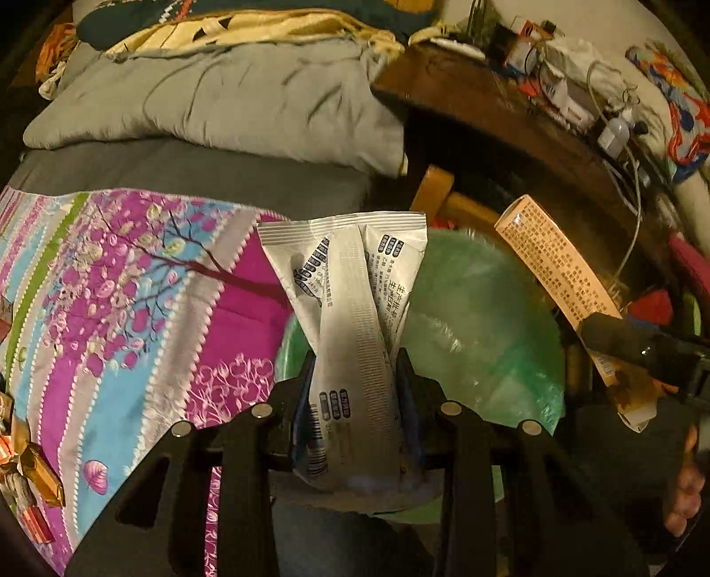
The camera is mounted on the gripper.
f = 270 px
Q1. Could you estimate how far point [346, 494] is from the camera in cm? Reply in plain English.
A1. Depth: 7.5 cm.

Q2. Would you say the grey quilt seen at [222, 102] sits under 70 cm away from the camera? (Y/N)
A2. Y

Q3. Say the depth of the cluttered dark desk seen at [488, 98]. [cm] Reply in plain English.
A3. I'd estimate 31.8 cm.

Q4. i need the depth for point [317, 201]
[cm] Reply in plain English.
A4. Estimated at 30.7 cm.

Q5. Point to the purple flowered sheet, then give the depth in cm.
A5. [133, 311], 21.1 cm

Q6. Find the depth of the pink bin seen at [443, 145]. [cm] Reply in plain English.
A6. I don't see a pink bin.

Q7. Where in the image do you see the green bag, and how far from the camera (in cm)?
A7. [479, 329], 29.0 cm

